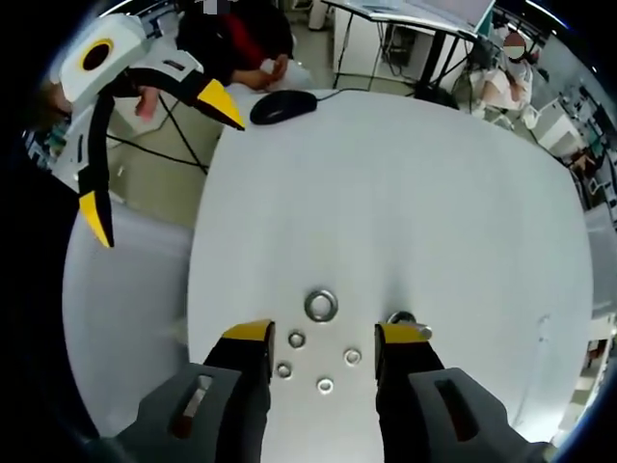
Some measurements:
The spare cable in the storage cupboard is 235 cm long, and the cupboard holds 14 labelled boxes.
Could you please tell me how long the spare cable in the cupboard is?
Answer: The spare cable is 235 cm long.
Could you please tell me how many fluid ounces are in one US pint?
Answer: There are 16 US fluid ounces in one US pint.
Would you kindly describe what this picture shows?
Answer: A gripper's yellow-tipped fingers reach over a white table holding several small metal rings and a black computer mouse, with another gripper and people in the background.
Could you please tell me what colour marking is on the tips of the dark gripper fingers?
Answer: Yellow tips
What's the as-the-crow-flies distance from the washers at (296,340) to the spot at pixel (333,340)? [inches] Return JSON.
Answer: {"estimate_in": 1.6}
